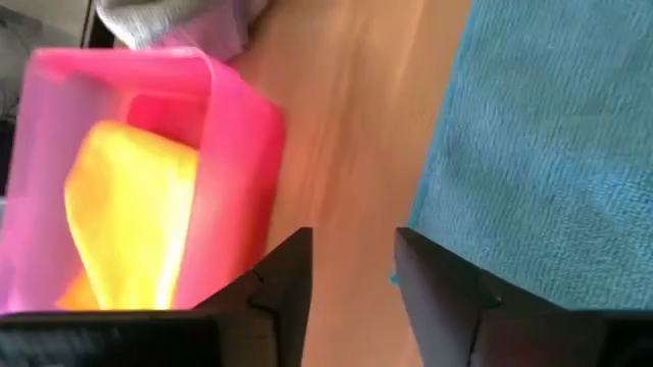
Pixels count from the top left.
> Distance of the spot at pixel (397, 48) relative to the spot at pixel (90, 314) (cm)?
Looks like 18 centimetres.
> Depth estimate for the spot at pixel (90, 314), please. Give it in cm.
3 centimetres.
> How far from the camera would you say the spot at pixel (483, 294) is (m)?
Depth: 0.06 metres.
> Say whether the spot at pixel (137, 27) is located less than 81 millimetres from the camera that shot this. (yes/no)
No
